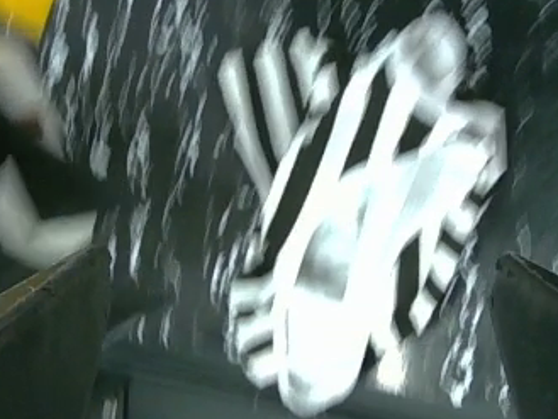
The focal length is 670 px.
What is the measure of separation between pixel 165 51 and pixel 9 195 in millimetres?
355

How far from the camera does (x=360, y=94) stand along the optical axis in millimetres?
488

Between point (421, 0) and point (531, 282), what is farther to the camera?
point (421, 0)

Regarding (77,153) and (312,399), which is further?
(77,153)

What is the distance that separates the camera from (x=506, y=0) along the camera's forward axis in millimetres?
516

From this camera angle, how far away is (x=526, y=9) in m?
0.508

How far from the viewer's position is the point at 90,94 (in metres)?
0.747

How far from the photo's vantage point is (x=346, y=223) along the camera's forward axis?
0.538 meters

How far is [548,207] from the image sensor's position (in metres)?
0.500

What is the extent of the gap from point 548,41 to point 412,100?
5.13 inches

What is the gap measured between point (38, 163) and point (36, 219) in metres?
0.033

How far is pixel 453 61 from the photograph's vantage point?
0.537 metres

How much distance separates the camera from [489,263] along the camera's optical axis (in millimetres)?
523

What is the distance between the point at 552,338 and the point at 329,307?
0.441 metres

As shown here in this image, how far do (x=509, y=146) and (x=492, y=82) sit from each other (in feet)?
0.177

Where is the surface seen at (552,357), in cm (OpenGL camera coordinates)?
(4.6, -2.5, -11.0)

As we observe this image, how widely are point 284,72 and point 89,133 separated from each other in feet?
0.844

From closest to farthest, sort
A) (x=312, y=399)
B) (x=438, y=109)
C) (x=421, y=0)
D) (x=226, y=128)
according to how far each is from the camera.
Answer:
(x=438, y=109) → (x=421, y=0) → (x=312, y=399) → (x=226, y=128)

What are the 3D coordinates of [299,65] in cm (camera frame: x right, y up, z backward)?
(1.9, 13.4, -60.9)

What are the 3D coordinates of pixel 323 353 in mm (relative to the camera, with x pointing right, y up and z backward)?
(38, -121, -568)

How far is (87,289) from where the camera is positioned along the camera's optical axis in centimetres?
13.5

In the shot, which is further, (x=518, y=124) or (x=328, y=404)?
(x=328, y=404)

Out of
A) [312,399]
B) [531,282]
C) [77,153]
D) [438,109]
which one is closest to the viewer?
[531,282]
